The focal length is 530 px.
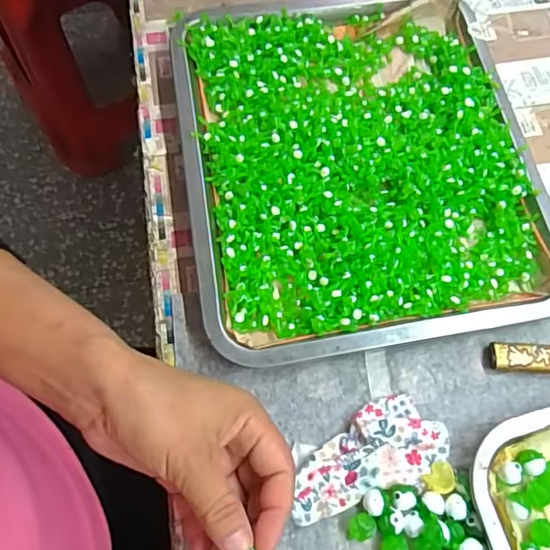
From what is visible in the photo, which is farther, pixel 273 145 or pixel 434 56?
pixel 434 56

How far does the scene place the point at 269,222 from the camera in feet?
1.259

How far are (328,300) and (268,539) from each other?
0.493 feet

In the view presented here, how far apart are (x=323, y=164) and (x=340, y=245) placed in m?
0.069

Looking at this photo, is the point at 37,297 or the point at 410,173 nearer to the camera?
the point at 37,297

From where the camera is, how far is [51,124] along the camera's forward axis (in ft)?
3.592

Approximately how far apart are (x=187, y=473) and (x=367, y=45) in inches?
14.76

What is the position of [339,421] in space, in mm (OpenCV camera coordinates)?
(43, 95, 342)

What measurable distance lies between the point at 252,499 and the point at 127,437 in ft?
0.281

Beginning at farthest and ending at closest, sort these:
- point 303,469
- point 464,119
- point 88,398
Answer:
point 464,119
point 303,469
point 88,398

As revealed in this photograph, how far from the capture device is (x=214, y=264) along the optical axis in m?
0.372

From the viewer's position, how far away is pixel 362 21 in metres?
0.461

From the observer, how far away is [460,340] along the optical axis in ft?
1.189

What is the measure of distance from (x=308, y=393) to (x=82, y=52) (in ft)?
4.544

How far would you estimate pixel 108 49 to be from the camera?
1.426m

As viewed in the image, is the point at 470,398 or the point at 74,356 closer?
the point at 74,356

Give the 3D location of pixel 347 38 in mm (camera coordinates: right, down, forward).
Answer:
(64, -205, 460)

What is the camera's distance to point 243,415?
301mm

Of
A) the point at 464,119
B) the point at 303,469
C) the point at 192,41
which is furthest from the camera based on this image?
the point at 192,41

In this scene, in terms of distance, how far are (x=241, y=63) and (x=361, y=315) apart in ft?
0.769

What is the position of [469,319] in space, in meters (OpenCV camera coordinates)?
(0.131, 0.030, 0.346)

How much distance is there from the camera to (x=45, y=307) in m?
0.305

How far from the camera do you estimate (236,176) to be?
1.291 ft
